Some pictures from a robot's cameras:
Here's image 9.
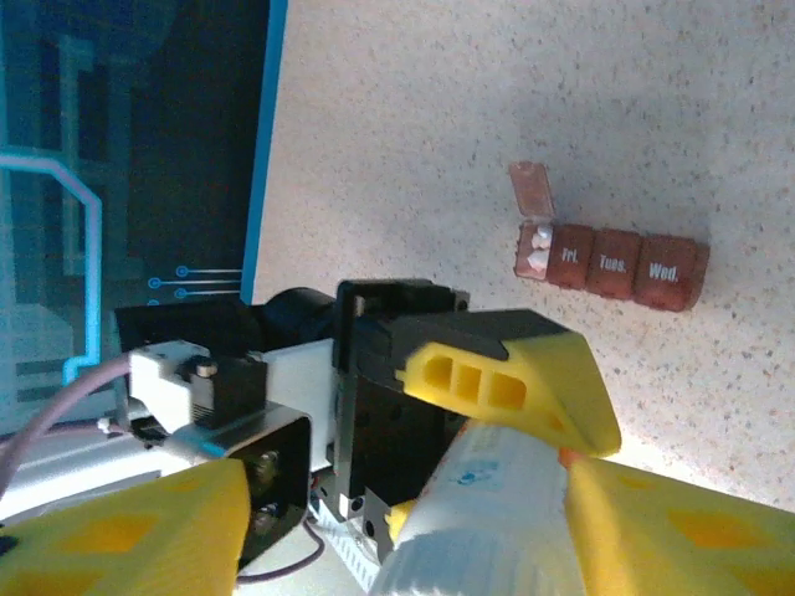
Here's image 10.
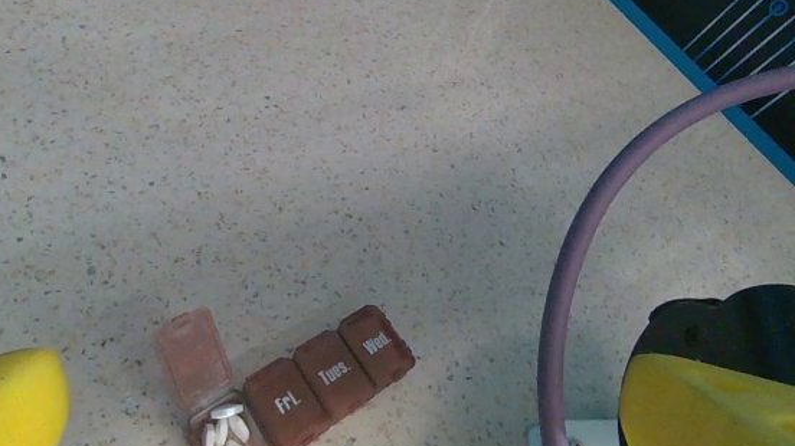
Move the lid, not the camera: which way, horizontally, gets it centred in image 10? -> right
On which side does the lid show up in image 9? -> right
